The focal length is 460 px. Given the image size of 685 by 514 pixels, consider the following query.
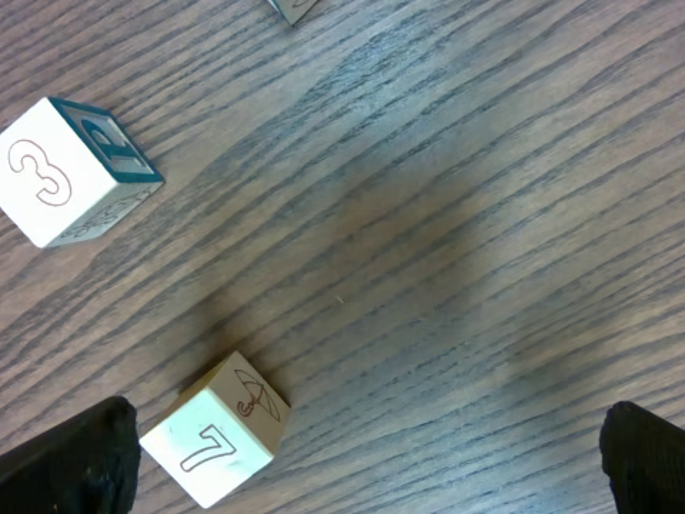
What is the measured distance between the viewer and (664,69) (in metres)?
0.138

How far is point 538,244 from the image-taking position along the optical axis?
0.151 m

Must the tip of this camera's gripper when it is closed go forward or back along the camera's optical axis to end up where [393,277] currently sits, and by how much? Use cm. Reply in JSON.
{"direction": "forward", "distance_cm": 6.3}

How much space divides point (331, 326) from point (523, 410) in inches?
2.98

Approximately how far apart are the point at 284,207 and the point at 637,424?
4.54 inches

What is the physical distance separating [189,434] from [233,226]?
0.066 metres

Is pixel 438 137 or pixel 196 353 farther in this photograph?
pixel 196 353

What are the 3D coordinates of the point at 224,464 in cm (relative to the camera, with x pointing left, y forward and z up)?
(3.5, 14.2, -6.2)

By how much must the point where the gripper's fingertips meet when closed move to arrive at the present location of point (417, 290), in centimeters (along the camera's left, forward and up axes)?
(-1.8, 6.3, 2.3)

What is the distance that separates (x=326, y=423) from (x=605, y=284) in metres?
0.110

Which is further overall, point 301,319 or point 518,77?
point 301,319

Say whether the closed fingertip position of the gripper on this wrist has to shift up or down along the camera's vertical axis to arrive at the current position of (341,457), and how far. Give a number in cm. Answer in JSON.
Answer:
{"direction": "down", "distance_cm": 4.0}

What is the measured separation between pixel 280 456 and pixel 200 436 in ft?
0.141

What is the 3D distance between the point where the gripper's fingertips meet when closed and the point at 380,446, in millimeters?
83

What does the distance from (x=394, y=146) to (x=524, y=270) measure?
6.1 cm

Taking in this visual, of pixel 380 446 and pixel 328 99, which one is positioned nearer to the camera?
pixel 328 99

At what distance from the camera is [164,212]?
16.0 cm

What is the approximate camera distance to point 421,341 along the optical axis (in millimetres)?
161

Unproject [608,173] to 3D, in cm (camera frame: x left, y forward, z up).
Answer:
(-8.8, 14.5, 2.8)

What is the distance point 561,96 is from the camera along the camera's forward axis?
0.142m

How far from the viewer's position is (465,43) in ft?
0.465

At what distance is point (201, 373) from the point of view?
0.169 meters

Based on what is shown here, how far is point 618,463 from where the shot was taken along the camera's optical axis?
85 millimetres

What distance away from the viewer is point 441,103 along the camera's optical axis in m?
0.146

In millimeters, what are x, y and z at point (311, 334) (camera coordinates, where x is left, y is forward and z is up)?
(10, 163, -27)
